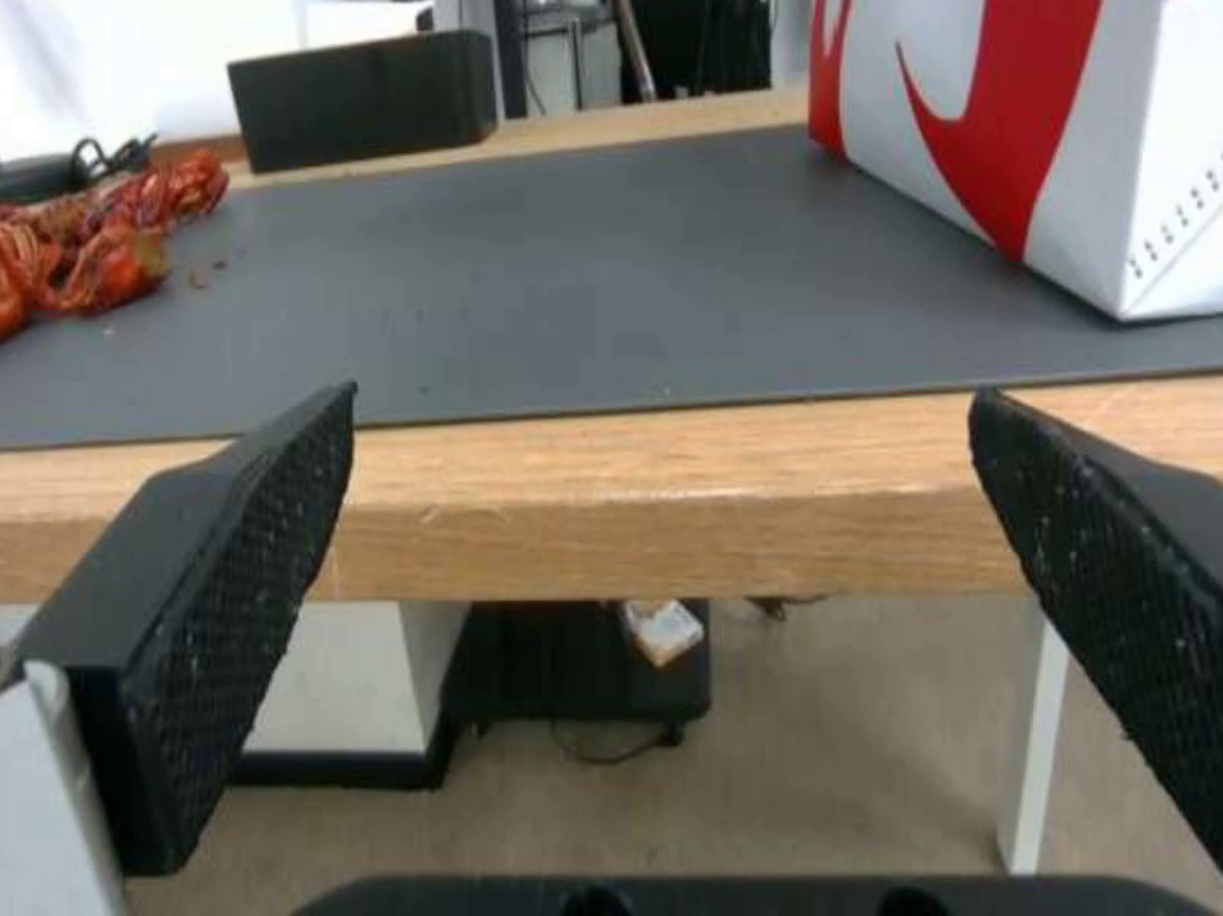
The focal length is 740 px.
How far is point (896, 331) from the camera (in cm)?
21.2
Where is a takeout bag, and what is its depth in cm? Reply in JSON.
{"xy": [1068, 49], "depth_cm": 20.3}
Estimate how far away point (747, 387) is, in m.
0.193
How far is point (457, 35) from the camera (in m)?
0.649
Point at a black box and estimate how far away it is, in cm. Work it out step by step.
Position in the image: (407, 94)
Edges: (238, 116), (494, 82)
Size in pixels = √((494 - 238)² + (116 - 82)²) = 258 px
True size ≈ 23.7 cm
Distance = focal length · true size / size in pixels = 740 · 23.7 / 258 = 68.0 cm
